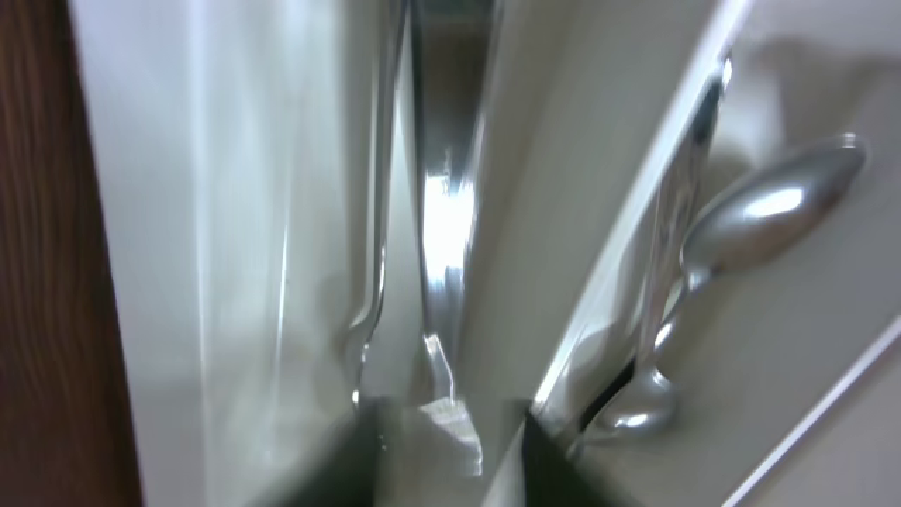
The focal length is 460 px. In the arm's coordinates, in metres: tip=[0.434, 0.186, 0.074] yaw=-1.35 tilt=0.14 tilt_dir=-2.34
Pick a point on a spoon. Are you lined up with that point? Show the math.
Spoon: pixel (777, 203)
Going straight down, the gripper lands at: (429, 229)
Offset right in the picture ≈ 0.122 m
Offset up in the picture ≈ 0.012 m
Picture right, in the arm's axes = (cos(yaw), sin(yaw)) = (cos(-1.35), sin(-1.35)) = (0.219, -0.976)
Picture up, in the arm's axes = (-sin(yaw), cos(yaw)) = (0.976, 0.219)
Move = offset right × picture right + offset up × picture up = 0.122 × (0.219, -0.976) + 0.012 × (0.976, 0.219) = (0.038, -0.116) m
Goal = tip + move = (0.434, 0.186) + (0.038, -0.116) = (0.472, 0.070) m
Distance to move = √(0.038² + (-0.116)²) = 0.122 m
Lined up (within 0.02 m)? 0.122 ≥ 0.02, so no
